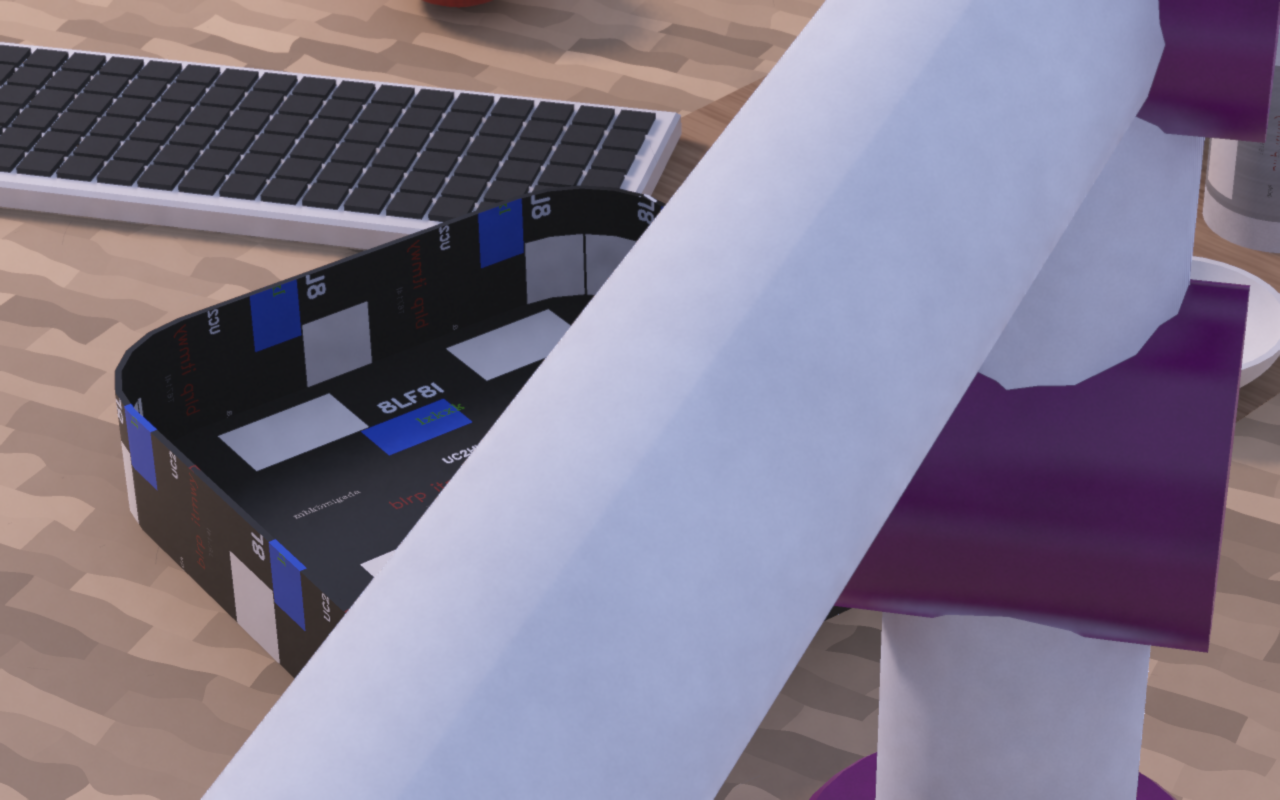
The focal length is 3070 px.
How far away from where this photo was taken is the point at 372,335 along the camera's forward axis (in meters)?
1.235

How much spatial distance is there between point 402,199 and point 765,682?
0.755 metres

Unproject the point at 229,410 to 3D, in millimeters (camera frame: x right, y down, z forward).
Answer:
(-161, 4, 1208)

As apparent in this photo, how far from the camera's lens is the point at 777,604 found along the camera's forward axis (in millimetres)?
596

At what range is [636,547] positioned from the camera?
0.575 meters

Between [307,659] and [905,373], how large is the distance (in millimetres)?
463

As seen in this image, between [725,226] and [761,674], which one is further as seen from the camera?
[725,226]

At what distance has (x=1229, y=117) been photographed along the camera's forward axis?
772 mm

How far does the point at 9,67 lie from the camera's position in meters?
1.435

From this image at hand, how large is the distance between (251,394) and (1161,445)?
503 millimetres

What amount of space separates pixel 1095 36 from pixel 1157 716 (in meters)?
0.389

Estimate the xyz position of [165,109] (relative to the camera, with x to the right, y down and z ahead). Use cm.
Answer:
(-21.6, -13.2, 139.8)

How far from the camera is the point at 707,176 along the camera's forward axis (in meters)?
0.669

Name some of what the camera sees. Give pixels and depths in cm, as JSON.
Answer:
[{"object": "keyboard", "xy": [294, 147], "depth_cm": 136.6}]

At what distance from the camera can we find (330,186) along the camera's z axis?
1.335 m

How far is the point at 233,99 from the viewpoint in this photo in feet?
4.609

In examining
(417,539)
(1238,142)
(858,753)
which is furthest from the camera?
(1238,142)

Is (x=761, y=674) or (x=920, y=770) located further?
(x=920, y=770)
